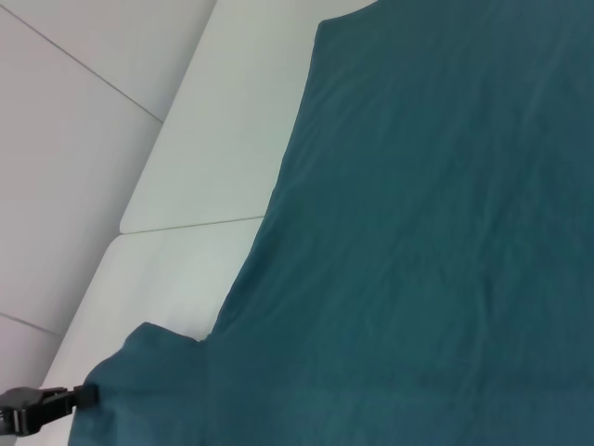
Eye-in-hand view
The depth of the spot at pixel <453, 407> is 0.36 m.
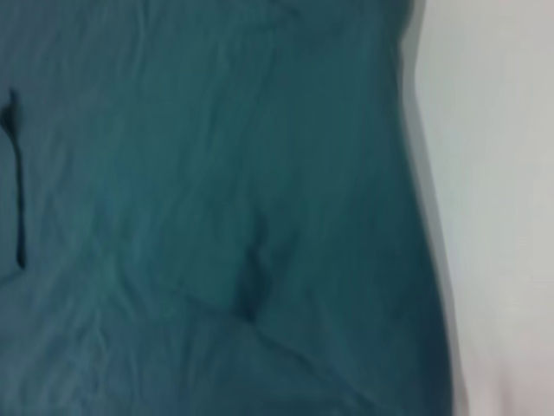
The depth of the spot at pixel <349, 401> is 0.25 m.
